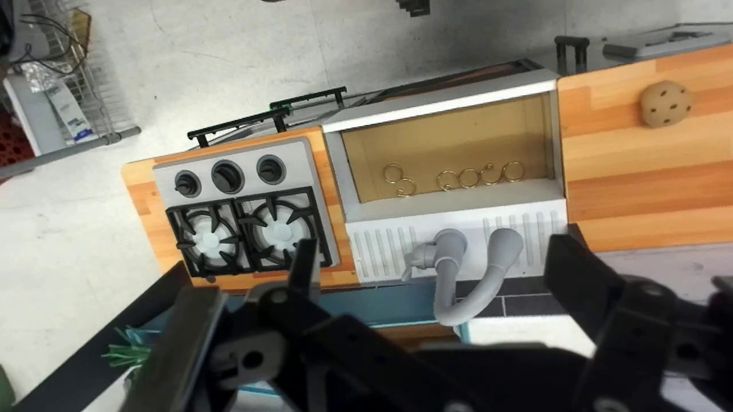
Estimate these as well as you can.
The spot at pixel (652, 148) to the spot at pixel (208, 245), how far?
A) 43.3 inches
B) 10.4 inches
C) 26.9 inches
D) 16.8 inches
C
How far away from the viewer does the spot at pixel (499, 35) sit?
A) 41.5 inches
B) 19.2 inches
A
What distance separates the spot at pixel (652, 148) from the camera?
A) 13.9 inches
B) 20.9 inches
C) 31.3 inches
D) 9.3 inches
B
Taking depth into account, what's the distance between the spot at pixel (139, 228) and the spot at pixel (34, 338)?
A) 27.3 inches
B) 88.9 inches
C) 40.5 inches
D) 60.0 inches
C
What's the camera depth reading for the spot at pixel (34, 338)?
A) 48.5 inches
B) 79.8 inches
B
